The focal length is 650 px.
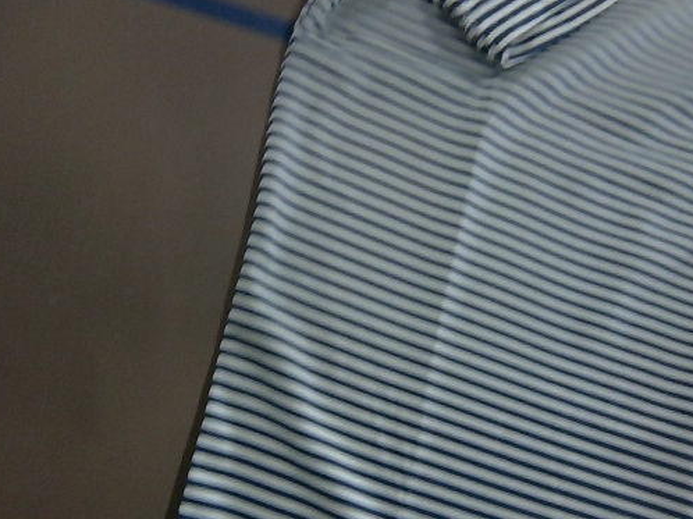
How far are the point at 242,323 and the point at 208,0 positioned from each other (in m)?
0.15

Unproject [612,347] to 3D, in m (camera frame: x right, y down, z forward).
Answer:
(0.134, 0.044, 0.321)

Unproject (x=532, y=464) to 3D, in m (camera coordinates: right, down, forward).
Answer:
(0.087, 0.096, 0.298)

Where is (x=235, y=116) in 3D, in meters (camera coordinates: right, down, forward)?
(-0.049, -0.064, 0.292)

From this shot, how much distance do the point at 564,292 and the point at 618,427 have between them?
7.1 cm

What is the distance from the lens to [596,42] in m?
0.35

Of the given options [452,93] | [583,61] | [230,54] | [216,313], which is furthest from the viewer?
[583,61]

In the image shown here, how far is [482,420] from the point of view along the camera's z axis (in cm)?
29.7

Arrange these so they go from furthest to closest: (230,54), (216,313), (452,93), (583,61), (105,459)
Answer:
(583,61)
(452,93)
(230,54)
(216,313)
(105,459)

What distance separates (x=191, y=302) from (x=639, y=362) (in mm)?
222

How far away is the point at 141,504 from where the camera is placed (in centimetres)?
25.4

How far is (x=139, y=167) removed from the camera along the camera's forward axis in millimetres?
278

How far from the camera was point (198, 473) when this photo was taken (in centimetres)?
26.0

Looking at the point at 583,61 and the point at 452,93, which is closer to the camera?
the point at 452,93

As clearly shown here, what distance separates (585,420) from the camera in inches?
12.18

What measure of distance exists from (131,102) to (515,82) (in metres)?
0.19

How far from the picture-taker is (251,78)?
298 mm

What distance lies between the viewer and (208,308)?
274 mm

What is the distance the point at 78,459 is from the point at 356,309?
12.8cm

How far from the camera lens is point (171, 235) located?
0.28 meters

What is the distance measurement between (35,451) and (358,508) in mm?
130

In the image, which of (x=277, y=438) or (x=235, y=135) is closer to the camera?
(x=277, y=438)

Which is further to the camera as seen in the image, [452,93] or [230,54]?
[452,93]
